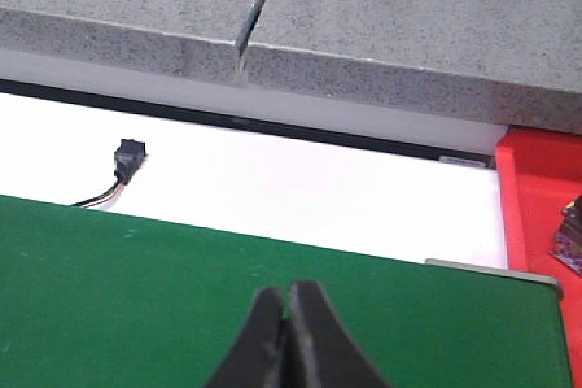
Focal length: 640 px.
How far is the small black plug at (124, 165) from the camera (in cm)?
54.9
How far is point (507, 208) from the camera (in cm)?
46.6
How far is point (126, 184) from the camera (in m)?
0.506
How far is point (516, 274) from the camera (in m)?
0.371
